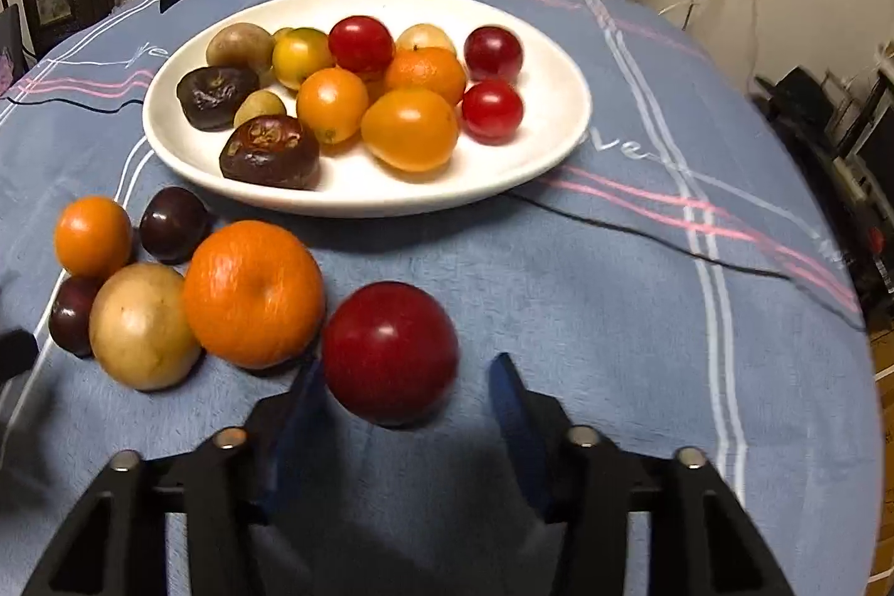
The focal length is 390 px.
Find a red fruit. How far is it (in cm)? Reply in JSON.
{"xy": [389, 352], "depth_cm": 9.5}
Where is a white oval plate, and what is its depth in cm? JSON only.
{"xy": [351, 204], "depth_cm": 12.2}
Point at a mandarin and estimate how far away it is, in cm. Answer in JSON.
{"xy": [254, 293], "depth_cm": 10.2}
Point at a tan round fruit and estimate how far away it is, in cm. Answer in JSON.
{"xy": [141, 325], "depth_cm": 9.9}
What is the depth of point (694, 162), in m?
0.200
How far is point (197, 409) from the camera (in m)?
0.111
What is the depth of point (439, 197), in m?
0.127
